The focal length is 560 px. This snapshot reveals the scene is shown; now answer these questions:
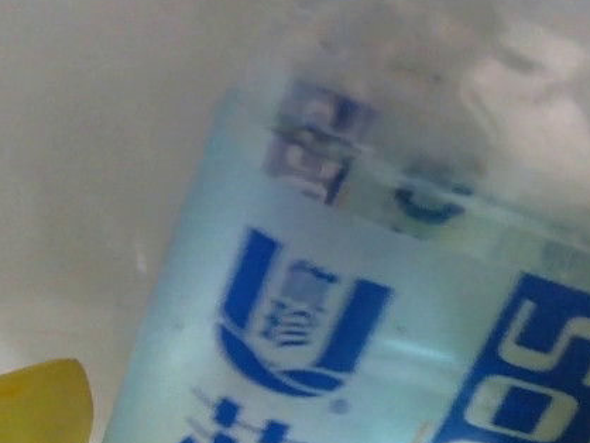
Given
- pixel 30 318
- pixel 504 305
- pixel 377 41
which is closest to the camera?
pixel 504 305

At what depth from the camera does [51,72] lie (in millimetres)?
90

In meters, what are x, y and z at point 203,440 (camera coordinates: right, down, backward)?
(-0.009, 0.023, -0.059)

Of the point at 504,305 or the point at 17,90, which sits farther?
the point at 17,90

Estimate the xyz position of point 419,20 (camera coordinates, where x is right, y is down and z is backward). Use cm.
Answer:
(2.1, -3.3, -9.0)

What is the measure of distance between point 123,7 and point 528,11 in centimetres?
6.7

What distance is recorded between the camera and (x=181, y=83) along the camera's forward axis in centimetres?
9.2

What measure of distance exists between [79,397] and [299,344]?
0.163 feet

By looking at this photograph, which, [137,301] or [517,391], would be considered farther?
[137,301]

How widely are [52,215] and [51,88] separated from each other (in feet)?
0.08

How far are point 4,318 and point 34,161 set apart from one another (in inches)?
1.36

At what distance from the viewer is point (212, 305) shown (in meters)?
0.06

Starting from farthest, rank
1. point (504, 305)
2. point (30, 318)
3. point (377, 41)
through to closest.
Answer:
point (30, 318), point (377, 41), point (504, 305)

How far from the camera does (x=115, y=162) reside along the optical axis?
3.85 inches

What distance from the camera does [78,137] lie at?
0.10 meters

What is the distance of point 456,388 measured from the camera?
55 mm

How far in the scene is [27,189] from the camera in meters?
0.10

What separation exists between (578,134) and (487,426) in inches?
2.44

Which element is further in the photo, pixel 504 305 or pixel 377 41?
pixel 377 41

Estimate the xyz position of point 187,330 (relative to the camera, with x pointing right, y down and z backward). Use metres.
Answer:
(-0.011, 0.011, -0.060)

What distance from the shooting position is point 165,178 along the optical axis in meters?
0.10

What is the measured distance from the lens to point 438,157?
95mm
